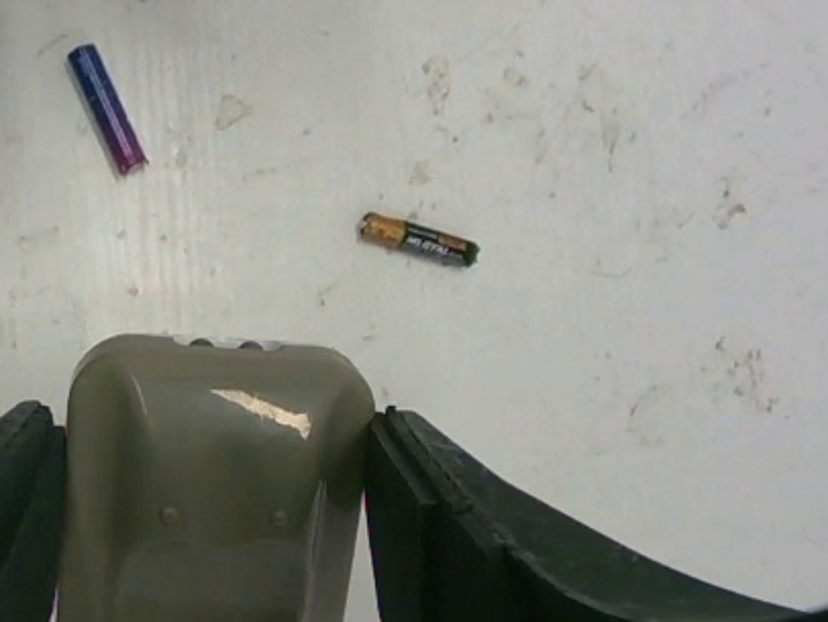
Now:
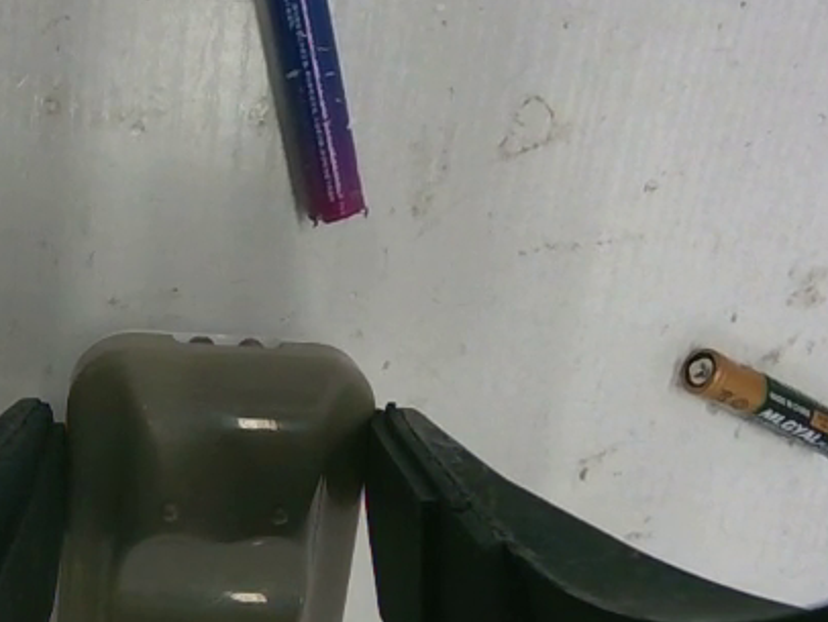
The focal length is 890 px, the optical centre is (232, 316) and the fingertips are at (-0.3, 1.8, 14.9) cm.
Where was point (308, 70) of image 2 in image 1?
[100, 95]
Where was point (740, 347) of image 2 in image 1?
[391, 211]
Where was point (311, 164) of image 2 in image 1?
[112, 143]
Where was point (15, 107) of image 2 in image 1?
out of view
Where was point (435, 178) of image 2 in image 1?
[184, 144]
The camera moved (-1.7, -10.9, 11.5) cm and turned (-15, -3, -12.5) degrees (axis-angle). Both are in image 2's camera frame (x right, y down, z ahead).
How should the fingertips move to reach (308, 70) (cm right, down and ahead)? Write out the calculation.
In image 1: (100, 95)
Lens distortion: small
Without the rotation = (100, 95) rotated by (15, 3, 12.5) degrees = (219, -194)
Parallax in y = -194 - 70 = -264 px
Pixels from centre = -194 - 316 = -510 px
Depth = (focal length · move down - pixels from centre · move ahead) / parallax = (890 · (-10.9) - (-510) · 11.5) / (-264) = (-9701 - (-5865)) / (-264) = -3836 / (-264) = 14.5 cm
Right of the camera = (x - centre x) · depth / focal length = (308 - 232) · 14.5 / 890 = 1.2 cm
Down from the camera = (y - centre y) · depth / focal length = (70 - 316) · 14.5 / 890 = -4.0 cm
From the fingertips = (right, down, depth) - fingertips = (1.2, -4.0, 14.5) - (-0.3, 1.8, 14.9) = (1.5, -5.8, -0.4) cm
Would the fingertips close on that exact spot? no
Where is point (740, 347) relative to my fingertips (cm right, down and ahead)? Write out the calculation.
In image 1: (391, 211)
Lens distortion: small
Without the rotation = (391, 211) rotated by (15, 3, 12.5) degrees = (498, 7)
Parallax in y = 7 - 347 = -340 px
Pixels from centre = 7 - 316 = -309 px
Depth = (focal length · move down - pixels from centre · move ahead) / parallax = (890 · (-10.9) - (-309) · 11.5) / (-340) = (-9701 - (-3553.5)) / (-340) = -6147.5 / (-340) = 18.1 cm
Right of the camera ≈ 10.5 cm
Down from the camera ≈ 0.6 cm
From the fingertips = (right, down, depth) - fingertips = (10.5, 0.6, 18.1) - (-0.3, 1.8, 14.9) = (10.8, -1.2, 3.2) cm
Would the fingertips close on that exact spot? no
